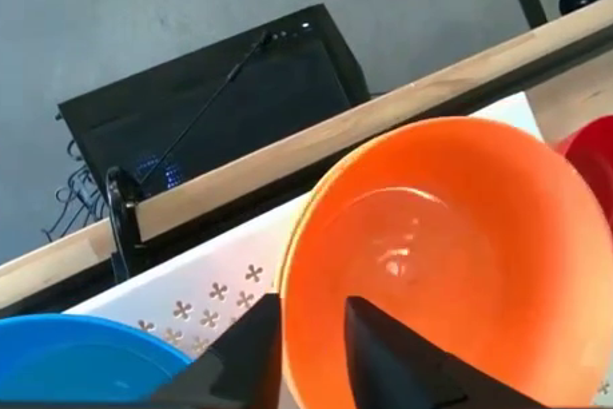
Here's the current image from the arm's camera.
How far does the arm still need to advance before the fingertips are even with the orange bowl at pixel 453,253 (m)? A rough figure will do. 0.07 m.
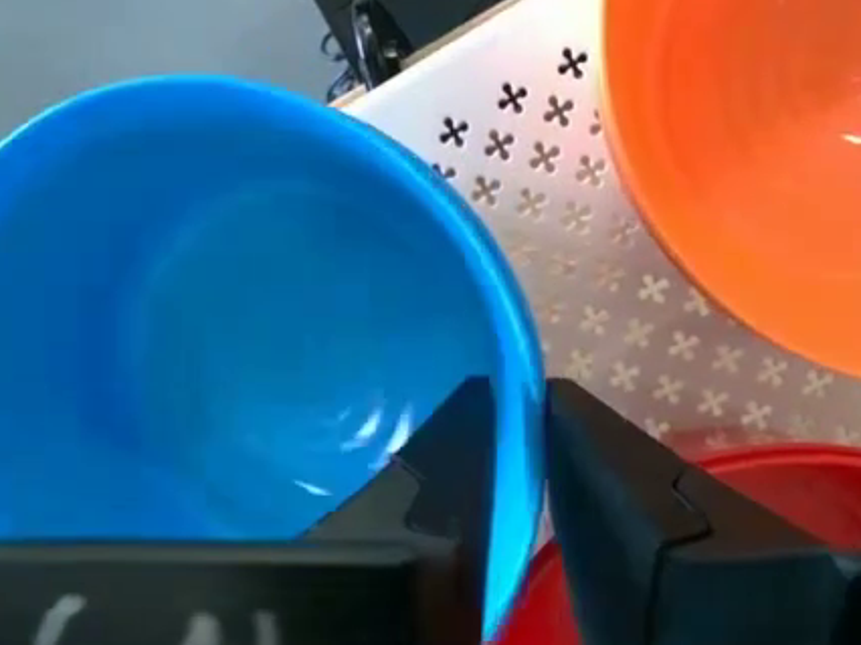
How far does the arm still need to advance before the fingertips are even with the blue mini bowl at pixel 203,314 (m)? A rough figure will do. 0.04 m.
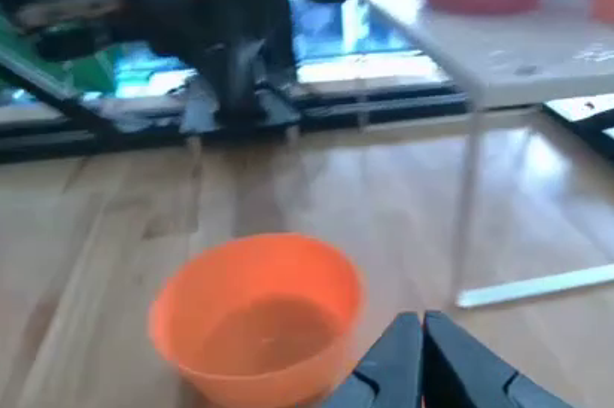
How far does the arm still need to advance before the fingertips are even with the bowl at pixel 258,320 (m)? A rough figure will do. 0.19 m.
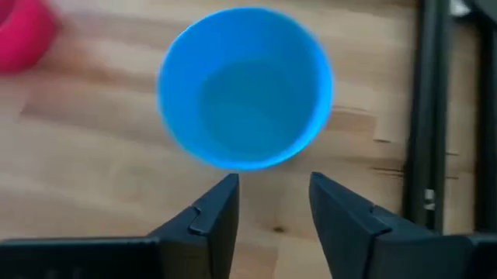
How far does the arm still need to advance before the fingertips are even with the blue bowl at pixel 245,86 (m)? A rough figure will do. 0.11 m.
